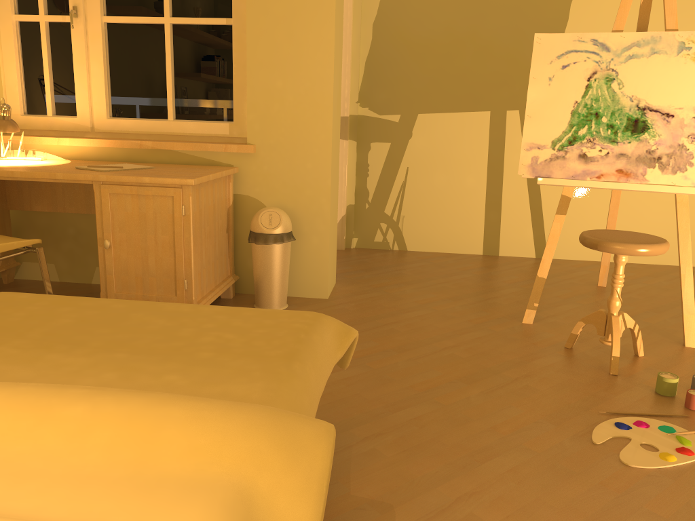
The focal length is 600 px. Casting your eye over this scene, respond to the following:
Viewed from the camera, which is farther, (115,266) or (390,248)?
(390,248)

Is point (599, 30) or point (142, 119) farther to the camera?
point (599, 30)

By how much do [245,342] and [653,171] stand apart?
2.20m

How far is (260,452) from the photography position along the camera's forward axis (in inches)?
39.9

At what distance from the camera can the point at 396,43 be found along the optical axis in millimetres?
4362

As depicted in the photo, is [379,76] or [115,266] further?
[379,76]

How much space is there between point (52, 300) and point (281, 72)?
1.79m

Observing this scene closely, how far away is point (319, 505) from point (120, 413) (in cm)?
39

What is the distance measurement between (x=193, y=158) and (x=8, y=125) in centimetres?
89

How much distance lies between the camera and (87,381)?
4.28 ft

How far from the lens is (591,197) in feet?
14.6

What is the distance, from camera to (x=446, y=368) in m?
2.50

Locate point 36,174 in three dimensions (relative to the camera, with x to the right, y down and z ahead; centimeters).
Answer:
(-138, -38, 267)

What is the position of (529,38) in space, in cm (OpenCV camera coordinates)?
(129, -157, 426)

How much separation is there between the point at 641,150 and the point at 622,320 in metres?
0.83

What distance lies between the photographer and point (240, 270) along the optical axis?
11.2 ft

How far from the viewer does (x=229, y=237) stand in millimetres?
3277

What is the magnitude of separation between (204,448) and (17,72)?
323cm

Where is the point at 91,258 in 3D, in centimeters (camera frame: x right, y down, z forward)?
(-149, -1, 350)

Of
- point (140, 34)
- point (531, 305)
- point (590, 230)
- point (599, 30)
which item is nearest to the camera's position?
point (590, 230)

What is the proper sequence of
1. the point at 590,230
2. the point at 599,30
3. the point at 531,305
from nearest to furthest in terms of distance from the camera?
the point at 590,230 < the point at 531,305 < the point at 599,30

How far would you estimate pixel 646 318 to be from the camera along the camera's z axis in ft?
10.6

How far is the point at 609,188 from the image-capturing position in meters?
2.87
